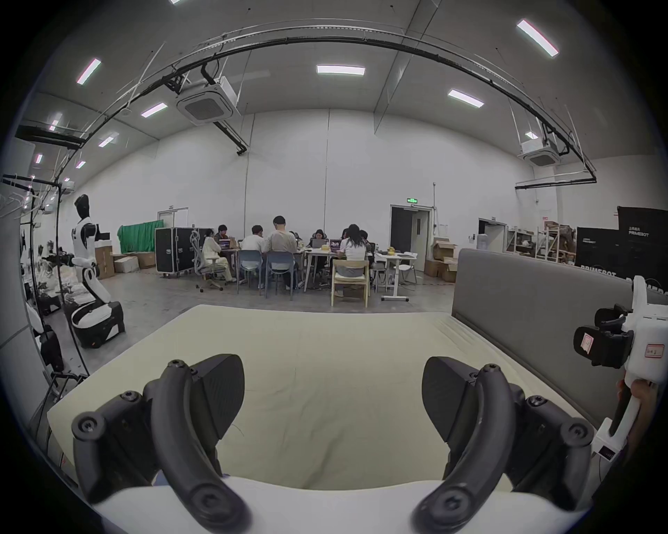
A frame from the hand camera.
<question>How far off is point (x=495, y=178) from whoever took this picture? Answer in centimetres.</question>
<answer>around 584.5 centimetres</answer>
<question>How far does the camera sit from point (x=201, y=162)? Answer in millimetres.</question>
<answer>around 5379 millimetres</answer>
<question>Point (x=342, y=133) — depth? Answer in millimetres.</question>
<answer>around 5475 millimetres</answer>
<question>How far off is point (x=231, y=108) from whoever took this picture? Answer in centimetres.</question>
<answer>around 238.7 centimetres</answer>
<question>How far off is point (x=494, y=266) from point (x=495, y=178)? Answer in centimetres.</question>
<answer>around 843.2 centimetres</answer>
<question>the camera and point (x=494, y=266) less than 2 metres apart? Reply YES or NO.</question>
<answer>YES</answer>
